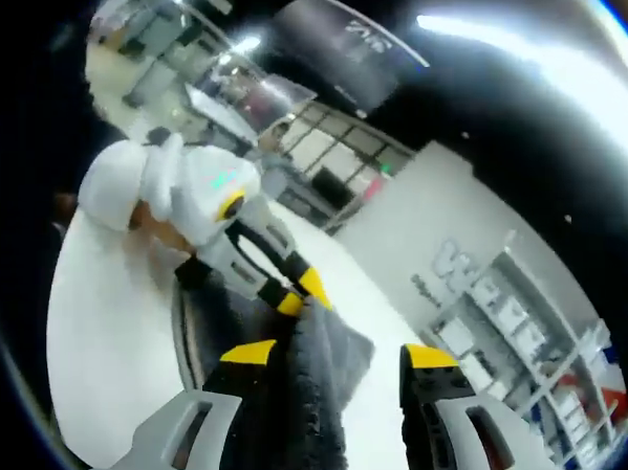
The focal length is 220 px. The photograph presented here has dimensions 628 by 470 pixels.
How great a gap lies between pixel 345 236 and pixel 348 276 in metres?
2.42

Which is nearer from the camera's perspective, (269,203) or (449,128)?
(269,203)

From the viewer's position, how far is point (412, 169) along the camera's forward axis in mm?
2938

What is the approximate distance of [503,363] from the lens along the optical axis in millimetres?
1558

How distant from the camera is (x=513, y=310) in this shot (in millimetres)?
1313

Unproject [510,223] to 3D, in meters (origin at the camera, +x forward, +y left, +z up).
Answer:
(2.071, -2.543, 0.184)

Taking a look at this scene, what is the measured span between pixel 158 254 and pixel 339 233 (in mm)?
3082

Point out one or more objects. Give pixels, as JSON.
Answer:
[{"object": "table", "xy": [101, 338]}, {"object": "towel", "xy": [320, 390]}]

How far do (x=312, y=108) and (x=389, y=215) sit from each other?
13.577ft

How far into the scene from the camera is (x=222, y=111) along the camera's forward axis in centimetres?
64.4

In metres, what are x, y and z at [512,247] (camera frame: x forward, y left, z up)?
(1.987, -2.493, -0.133)

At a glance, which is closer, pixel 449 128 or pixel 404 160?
pixel 449 128

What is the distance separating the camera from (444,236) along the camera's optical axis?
252.6cm

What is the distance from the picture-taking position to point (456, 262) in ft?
7.72

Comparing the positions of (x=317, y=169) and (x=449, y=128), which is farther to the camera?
(x=317, y=169)

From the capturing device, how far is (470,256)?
2.27 meters

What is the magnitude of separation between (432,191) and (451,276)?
1.21m

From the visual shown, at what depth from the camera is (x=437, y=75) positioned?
1858 millimetres
